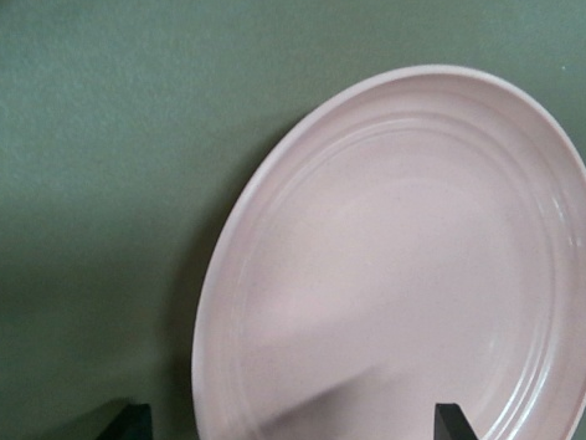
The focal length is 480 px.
Determine if the end effector, advanced 0.1 m along its pointing direction, would still be short of the plate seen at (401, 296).
[a] Yes
[b] No
b
Based on the hand-eye camera, up or down to aim at the plate?
[a] down
[b] up
b
What lateral offset separates the plate from the gripper's fingertips?
[a] 0.042 m right
[b] 0.042 m left
a
